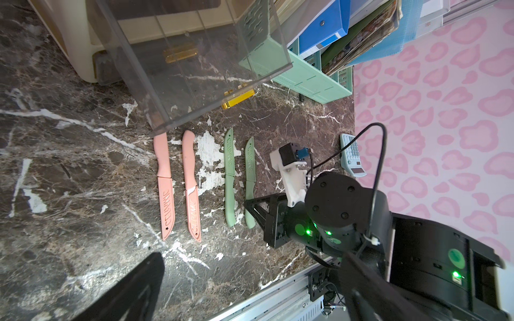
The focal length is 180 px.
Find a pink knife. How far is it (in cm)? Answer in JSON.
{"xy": [188, 139], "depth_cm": 28.8}
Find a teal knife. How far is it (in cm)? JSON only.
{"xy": [249, 149], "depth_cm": 37.0}
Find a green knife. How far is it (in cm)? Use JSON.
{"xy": [229, 136], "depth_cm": 33.9}
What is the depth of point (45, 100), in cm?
19.6
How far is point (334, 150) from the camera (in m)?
0.604
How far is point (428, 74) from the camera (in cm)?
63.8
